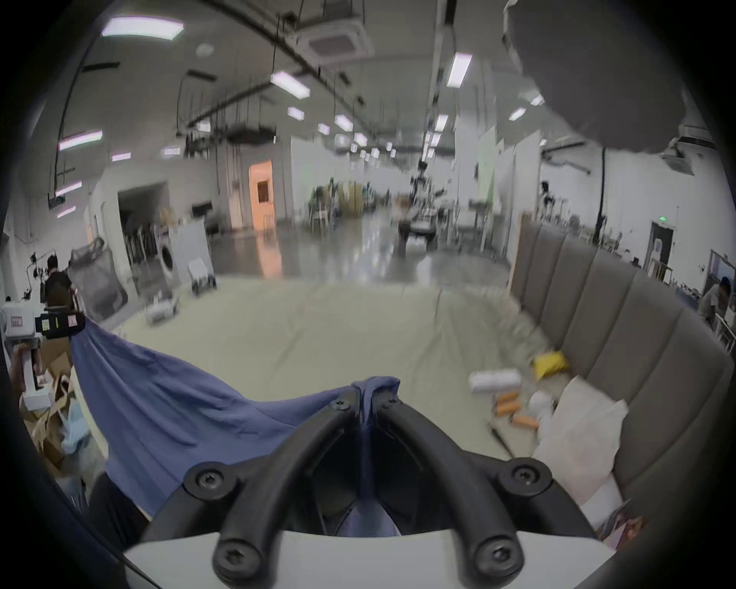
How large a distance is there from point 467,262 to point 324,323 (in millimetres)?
2844

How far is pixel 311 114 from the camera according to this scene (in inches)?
210.28

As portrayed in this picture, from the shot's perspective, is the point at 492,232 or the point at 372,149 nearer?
the point at 492,232

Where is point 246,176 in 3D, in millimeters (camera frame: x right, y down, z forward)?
(-4174, -4055, 6024)

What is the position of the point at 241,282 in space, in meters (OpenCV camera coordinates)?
(-0.742, -0.074, 1.136)

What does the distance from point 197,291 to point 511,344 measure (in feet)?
4.953

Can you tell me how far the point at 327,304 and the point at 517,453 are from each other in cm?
80.6

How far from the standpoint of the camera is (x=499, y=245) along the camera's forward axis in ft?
10.511

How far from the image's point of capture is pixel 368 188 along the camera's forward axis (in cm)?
668.7

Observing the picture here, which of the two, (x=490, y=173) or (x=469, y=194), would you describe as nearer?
(x=490, y=173)

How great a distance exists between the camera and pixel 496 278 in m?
2.431

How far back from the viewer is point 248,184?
20.092ft

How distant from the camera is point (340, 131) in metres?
5.897

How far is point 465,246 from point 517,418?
12.864ft

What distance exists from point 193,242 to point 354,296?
2617 mm

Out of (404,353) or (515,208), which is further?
(515,208)

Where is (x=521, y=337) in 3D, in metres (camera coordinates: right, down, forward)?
(0.524, 0.145, 0.618)

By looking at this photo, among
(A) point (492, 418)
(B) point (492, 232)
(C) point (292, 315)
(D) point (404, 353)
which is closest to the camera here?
(A) point (492, 418)

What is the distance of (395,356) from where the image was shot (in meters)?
0.603

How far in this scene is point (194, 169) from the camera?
4784 millimetres

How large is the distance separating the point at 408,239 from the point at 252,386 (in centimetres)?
365.0

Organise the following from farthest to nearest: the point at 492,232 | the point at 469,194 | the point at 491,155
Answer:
the point at 469,194 → the point at 492,232 → the point at 491,155

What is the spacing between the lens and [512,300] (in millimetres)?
849
